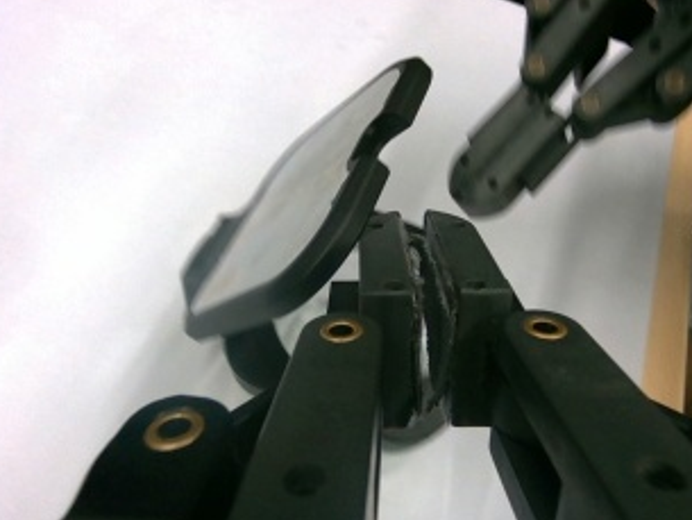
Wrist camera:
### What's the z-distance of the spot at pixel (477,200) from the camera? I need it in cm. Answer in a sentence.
The distance between the lens and the spot at pixel (477,200) is 15.2 cm.

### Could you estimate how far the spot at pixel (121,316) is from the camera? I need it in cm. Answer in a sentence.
The estimated depth of the spot at pixel (121,316) from the camera is 23.4 cm.

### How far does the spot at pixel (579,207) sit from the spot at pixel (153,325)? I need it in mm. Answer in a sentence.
The spot at pixel (579,207) lies at a distance from the spot at pixel (153,325) of about 251 mm.

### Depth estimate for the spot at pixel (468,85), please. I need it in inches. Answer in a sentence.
Seen from the camera, the spot at pixel (468,85) lies at a depth of 13.6 in.

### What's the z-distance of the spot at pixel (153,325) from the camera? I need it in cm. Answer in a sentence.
The range from the camera to the spot at pixel (153,325) is 23.3 cm.

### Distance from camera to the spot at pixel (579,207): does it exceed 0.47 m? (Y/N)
N

